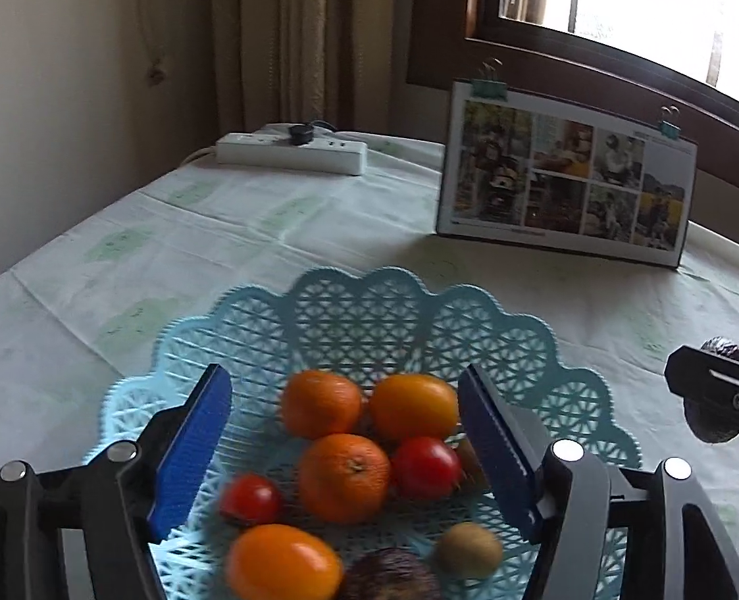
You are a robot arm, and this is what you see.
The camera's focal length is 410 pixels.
### What is the depth value of pixel [530, 341]? A rough figure will do.
19 cm.

### Relative to the camera, is pixel [71, 152] farther off than pixel [120, 537]?
Yes.

### which one is more distant pixel [379, 304] or pixel [195, 467]
Pixel [379, 304].

### Can you tell how far pixel [57, 27] is from the camera? A rough figure will do.
38 cm.

### Estimate the distance that separates pixel [120, 537] and pixel [71, 152]. A rough figure will do.
72 cm.

### Work out how far pixel [605, 25] is from the camera's viewpoint. A rough figure will do.
71 cm.

